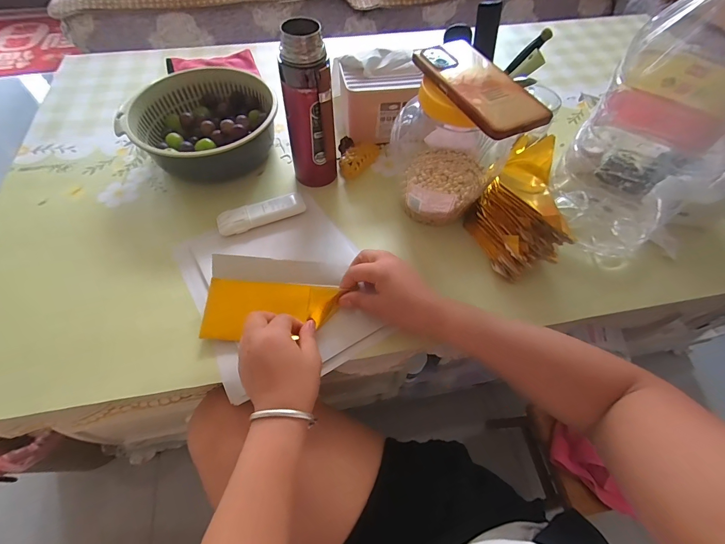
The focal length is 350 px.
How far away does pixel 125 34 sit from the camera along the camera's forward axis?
1068 millimetres

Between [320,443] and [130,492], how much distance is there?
65.0 centimetres

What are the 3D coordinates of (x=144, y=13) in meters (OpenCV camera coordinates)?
(-0.661, -0.785, 1.060)

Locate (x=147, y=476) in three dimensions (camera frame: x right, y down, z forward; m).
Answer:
(-0.479, 0.455, 0.779)

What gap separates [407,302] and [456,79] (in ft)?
0.822

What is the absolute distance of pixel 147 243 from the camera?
502mm

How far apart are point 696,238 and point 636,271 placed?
114 millimetres

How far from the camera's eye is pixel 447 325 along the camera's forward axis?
374 mm

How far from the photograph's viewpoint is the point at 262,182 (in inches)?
22.35

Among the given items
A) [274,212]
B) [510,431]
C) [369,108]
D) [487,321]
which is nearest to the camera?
[487,321]

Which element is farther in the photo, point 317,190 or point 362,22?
point 362,22

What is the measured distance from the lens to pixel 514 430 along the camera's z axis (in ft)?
2.444

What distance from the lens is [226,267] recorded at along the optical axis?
44.0 cm

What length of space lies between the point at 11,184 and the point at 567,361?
81.8 centimetres

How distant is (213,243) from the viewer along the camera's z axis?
49.1cm

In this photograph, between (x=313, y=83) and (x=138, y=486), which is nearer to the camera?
(x=313, y=83)

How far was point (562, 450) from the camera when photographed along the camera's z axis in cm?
57.9

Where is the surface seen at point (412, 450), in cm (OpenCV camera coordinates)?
(6.6, 23.9, 46.9)

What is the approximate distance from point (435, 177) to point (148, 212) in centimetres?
43.3

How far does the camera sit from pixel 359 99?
0.545 m

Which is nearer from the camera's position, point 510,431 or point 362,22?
point 510,431

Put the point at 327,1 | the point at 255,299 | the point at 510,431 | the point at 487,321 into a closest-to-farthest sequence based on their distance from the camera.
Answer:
the point at 487,321
the point at 255,299
the point at 510,431
the point at 327,1

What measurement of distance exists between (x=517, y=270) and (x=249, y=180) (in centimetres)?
43.3
